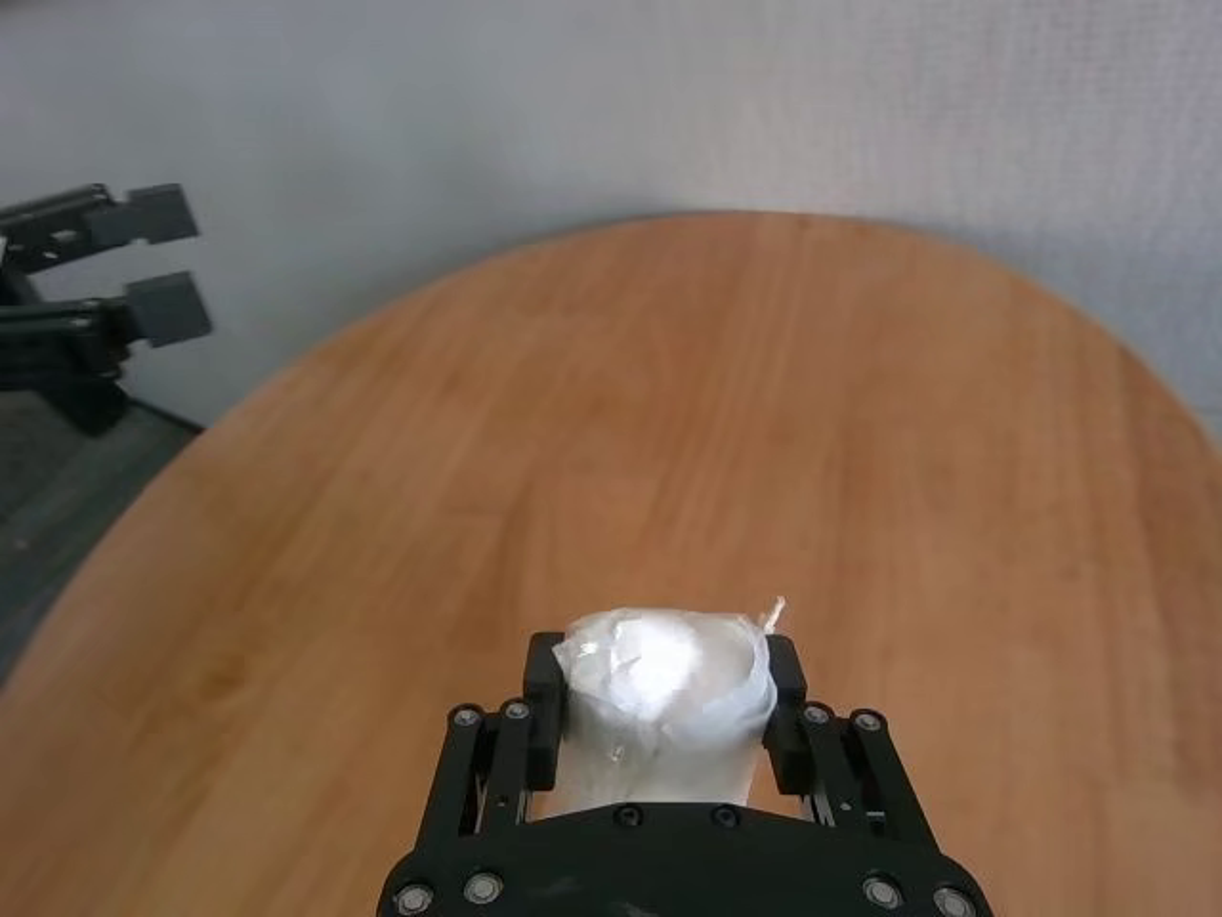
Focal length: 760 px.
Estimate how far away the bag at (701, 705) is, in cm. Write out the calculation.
Actual size ≈ 3.9 cm
Endpoints: (570, 711), (776, 703)
Size in pixels = sqrt((776 - 570)^2 + (711 - 703)^2) = 206 px
Depth = focal length * actual size / size in pixels = 760 * 3.9 / 206 = 14.4 cm
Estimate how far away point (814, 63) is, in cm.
42.3
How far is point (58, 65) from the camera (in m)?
0.94
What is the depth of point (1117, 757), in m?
0.23
